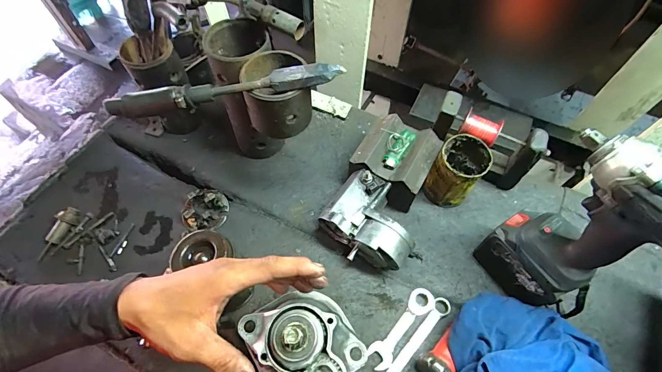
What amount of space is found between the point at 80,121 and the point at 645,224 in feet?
8.649

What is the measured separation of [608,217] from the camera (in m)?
0.341

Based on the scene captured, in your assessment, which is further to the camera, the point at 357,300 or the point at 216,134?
the point at 216,134

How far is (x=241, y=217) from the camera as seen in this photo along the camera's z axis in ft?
1.945

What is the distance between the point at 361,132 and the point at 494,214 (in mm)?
282

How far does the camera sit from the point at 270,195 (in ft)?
1.947

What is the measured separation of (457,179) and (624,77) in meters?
0.643

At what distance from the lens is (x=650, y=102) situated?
0.810 metres

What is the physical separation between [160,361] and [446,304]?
416mm

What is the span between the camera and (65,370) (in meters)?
1.279

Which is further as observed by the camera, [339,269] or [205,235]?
[339,269]

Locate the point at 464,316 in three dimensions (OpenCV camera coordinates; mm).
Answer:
(175, 172, 439)

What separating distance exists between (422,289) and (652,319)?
34.0 cm

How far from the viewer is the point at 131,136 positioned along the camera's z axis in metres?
0.672

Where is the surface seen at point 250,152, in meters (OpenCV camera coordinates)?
(-0.150, -0.062, 0.626)

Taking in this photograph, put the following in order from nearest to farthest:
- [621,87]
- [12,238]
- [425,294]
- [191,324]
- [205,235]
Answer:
[191,324] < [205,235] < [425,294] < [12,238] < [621,87]

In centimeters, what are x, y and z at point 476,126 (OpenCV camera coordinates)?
(22.2, -9.1, 51.0)

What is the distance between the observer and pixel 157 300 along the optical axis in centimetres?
28.4

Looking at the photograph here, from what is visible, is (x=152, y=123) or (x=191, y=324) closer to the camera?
(x=191, y=324)

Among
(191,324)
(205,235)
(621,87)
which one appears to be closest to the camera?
(191,324)

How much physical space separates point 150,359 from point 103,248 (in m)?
0.212

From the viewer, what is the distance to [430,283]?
520 millimetres

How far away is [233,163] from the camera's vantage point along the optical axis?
625 millimetres
